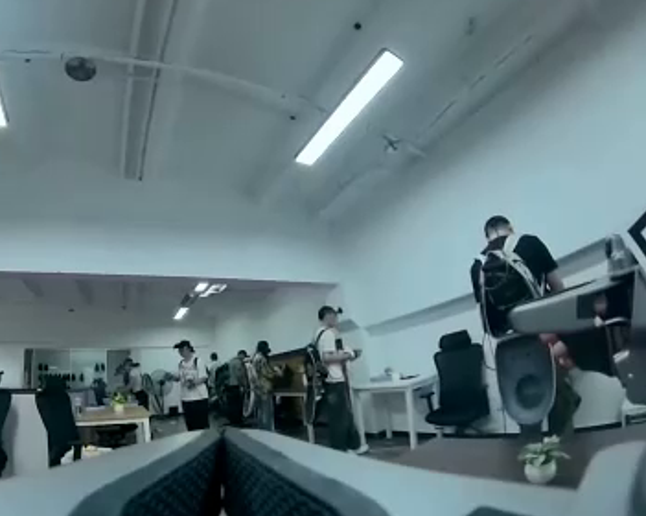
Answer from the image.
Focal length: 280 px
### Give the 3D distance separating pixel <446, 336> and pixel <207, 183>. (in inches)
130.4 inches.

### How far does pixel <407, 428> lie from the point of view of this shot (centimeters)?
323.0 centimeters.

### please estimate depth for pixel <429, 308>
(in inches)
127.9 inches.

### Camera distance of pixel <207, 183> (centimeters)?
333.9 centimeters.

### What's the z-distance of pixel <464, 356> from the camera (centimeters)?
275.9 centimeters.

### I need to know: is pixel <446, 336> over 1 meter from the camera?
Yes.

